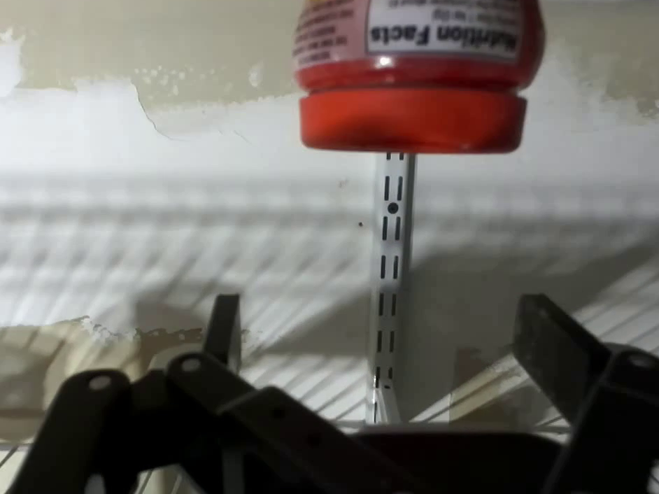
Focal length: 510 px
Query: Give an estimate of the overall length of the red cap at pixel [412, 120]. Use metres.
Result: About 0.059 metres.
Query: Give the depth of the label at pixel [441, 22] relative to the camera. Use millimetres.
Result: Roughly 117 millimetres.
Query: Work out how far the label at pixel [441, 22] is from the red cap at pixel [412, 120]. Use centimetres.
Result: About 2.3 centimetres apart.
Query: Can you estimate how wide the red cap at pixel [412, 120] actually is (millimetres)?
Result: Maybe 16 millimetres.
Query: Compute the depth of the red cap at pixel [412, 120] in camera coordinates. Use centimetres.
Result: Around 12.5 centimetres.
